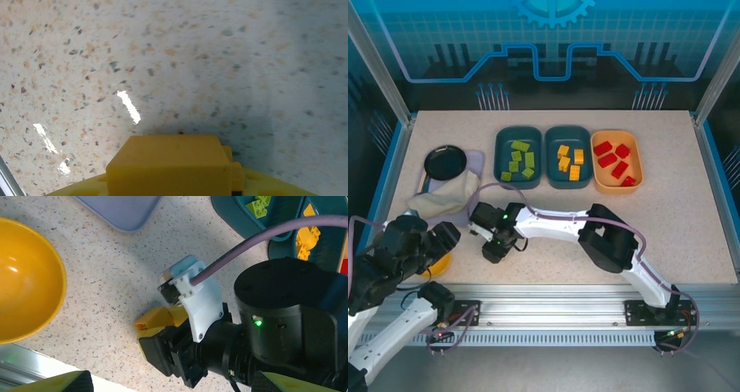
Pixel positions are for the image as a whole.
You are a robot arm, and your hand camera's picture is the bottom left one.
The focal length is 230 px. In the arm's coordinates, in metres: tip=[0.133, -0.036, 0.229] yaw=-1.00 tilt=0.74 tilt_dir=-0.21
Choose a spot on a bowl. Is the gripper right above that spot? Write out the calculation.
Bowl: at (16, 275)
Going straight down, the gripper lands at: (77, 331)
Offset right in the image ≈ -0.064 m
Offset up in the image ≈ 0.064 m
Image right, in the arm's axes = (cos(yaw), sin(yaw)) = (cos(-1.00), sin(-1.00)) = (0.540, -0.841)
Image up, in the arm's axes = (-sin(yaw), cos(yaw)) = (0.841, 0.540)
Move = offset right × image right + offset up × image up = -0.064 × (0.540, -0.841) + 0.064 × (0.841, 0.540) = (0.019, 0.088) m
New position = tip + move = (0.133, -0.036) + (0.019, 0.088) = (0.152, 0.052) m
Length of the move = √(0.019² + 0.088²) = 0.090 m
Lined up (within 0.02 m)? 0.090 ≥ 0.02, so no
